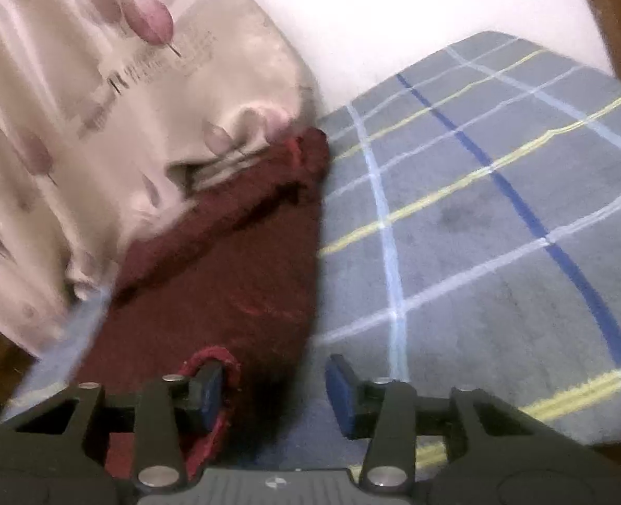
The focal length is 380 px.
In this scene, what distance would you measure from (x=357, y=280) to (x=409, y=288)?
5.1cm

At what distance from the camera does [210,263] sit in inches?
17.67

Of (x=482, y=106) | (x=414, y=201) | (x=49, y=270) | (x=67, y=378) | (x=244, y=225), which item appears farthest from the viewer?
(x=49, y=270)

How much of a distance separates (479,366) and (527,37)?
668 mm

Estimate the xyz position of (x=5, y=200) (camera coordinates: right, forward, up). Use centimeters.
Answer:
(-78.0, 78.0, 14.7)

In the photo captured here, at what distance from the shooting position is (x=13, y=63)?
62.0 cm

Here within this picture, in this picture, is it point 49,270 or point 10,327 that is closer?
point 49,270

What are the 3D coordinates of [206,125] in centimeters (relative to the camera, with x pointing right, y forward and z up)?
(-19.2, 69.3, 24.2)

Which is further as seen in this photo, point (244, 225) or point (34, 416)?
point (244, 225)

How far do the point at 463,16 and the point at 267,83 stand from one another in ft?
1.233

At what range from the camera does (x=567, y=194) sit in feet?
0.712

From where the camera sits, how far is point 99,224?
2.656 ft

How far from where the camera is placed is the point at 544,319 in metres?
0.161

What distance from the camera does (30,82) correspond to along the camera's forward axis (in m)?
0.657

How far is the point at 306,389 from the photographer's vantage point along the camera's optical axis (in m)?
0.232

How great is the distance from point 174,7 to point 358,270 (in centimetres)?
61.6

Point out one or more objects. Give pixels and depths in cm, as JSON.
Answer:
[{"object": "maroon garment", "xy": [238, 261], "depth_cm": 40.9}, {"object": "bedspread", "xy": [513, 235], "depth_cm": 22.3}]

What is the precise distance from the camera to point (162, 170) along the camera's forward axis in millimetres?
691
